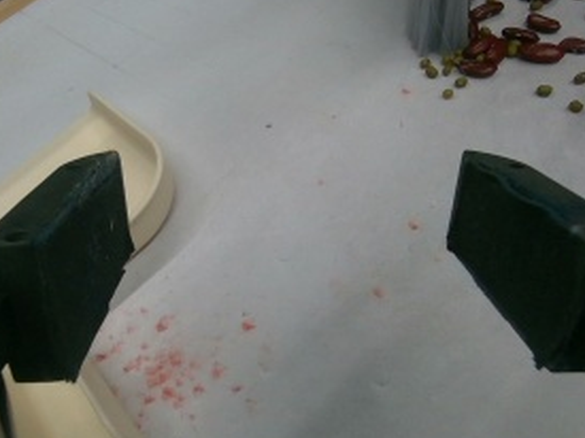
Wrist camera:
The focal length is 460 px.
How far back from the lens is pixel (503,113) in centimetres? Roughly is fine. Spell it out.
Nineteen centimetres.
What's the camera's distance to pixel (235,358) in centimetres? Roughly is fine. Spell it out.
Fifteen centimetres.
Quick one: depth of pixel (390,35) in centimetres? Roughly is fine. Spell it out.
Twenty-three centimetres.
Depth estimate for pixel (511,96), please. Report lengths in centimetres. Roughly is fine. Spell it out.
Nineteen centimetres.
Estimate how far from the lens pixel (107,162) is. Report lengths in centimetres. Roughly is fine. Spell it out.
Ten centimetres.
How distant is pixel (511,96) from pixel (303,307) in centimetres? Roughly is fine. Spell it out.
Twelve centimetres.
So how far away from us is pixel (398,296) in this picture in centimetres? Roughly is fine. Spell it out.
Fifteen centimetres.
